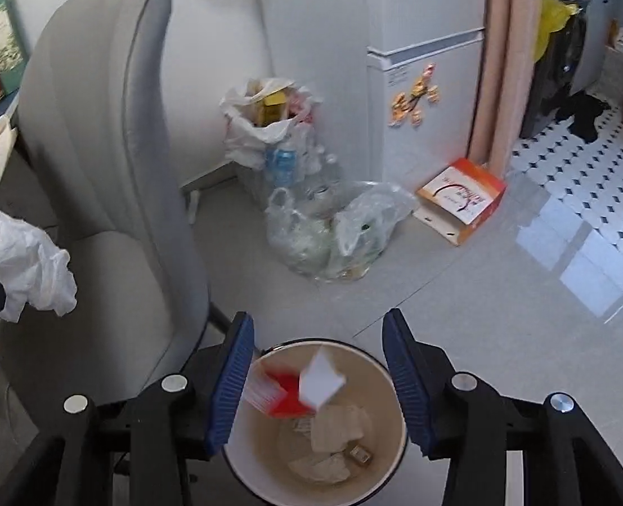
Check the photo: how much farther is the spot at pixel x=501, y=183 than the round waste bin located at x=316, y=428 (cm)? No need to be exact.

44 centimetres

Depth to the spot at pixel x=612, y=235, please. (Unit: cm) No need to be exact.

95 centimetres

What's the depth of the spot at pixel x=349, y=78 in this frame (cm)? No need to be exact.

78 centimetres

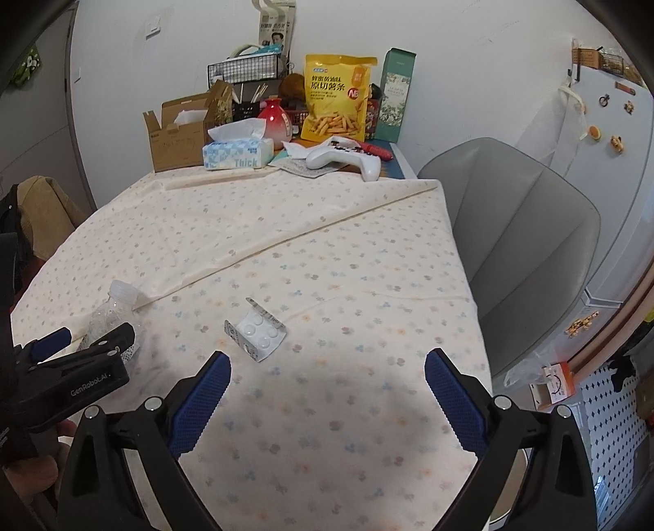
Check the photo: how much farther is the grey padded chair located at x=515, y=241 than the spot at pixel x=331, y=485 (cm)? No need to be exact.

29 centimetres

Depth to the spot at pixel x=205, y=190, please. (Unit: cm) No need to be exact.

40 centimetres

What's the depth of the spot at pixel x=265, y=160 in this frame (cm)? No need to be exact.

46 centimetres

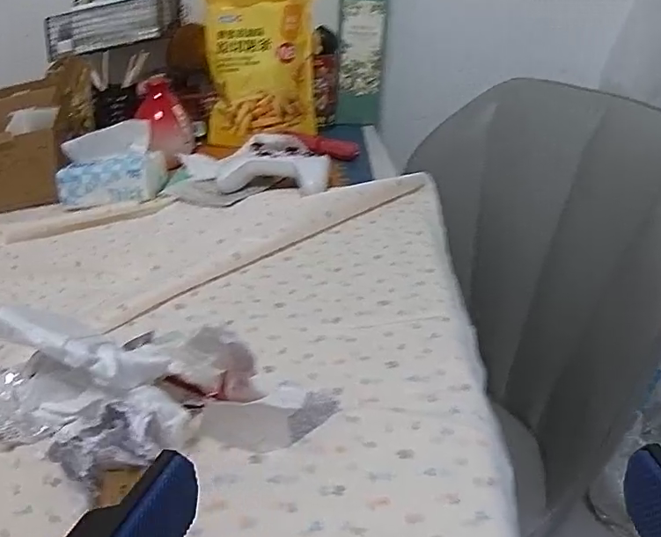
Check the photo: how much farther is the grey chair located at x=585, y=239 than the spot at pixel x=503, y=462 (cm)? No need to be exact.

31 centimetres

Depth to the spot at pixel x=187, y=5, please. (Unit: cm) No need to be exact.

102 centimetres

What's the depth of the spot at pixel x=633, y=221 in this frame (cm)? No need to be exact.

55 centimetres

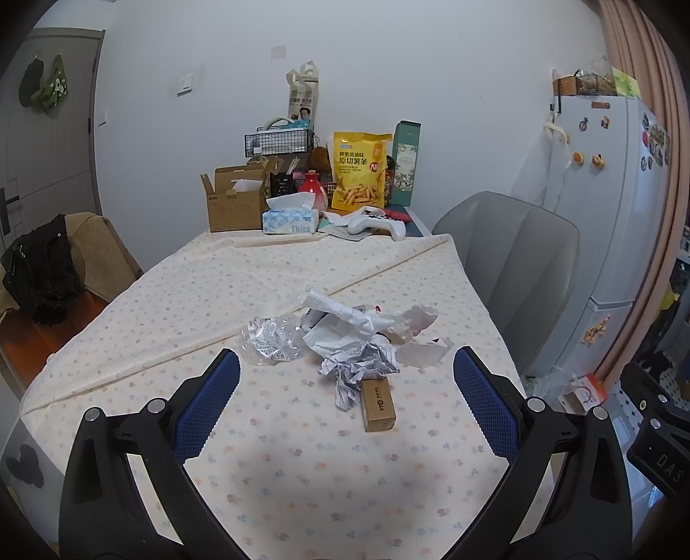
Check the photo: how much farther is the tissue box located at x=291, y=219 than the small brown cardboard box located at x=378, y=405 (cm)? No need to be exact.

43 centimetres

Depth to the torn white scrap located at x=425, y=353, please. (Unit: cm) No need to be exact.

28 centimetres

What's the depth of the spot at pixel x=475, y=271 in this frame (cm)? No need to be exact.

73 centimetres

